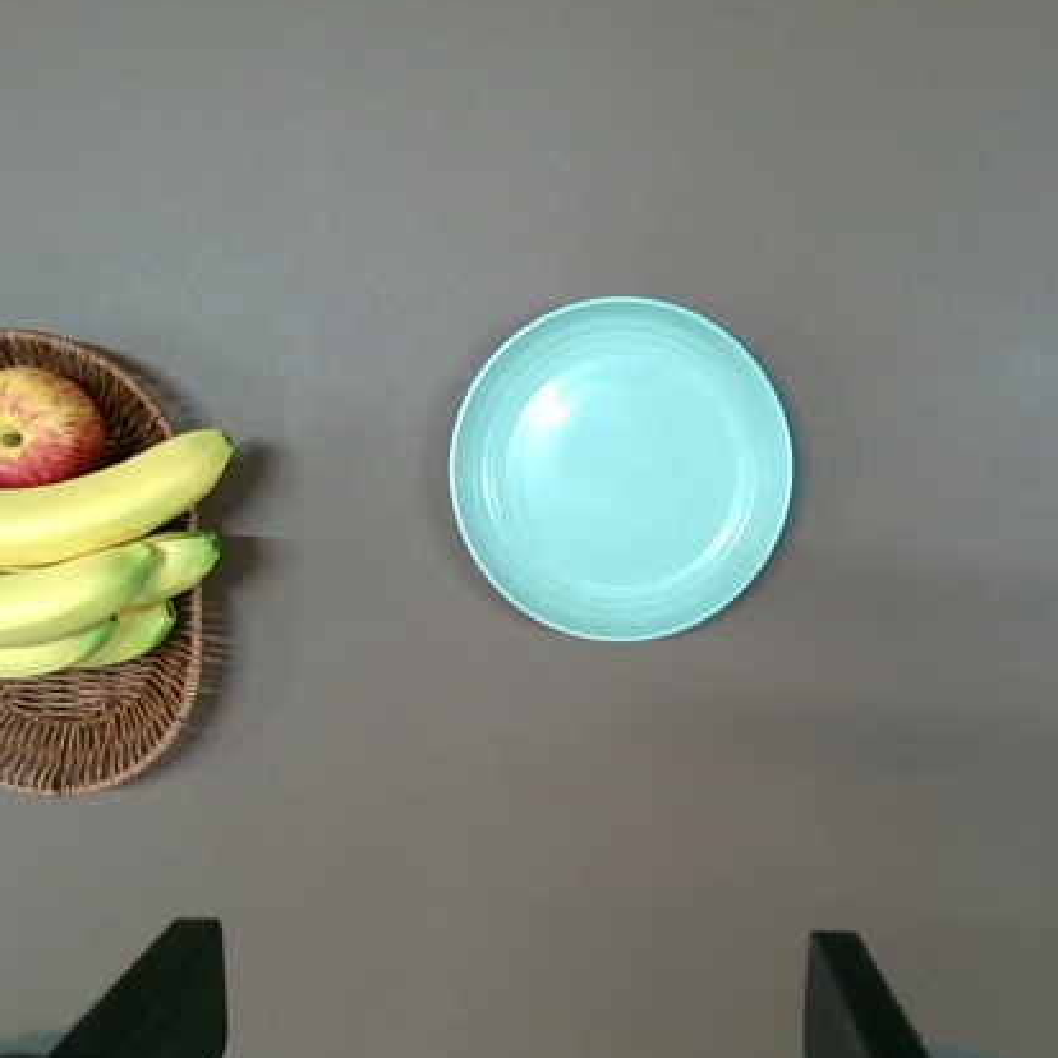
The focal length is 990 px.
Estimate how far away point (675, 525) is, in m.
0.596
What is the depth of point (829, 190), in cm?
56.6
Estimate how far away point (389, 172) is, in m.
0.571
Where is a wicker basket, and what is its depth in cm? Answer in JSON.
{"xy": [47, 729], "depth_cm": 62.9}
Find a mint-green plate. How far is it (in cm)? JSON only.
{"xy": [622, 468], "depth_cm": 59.2}
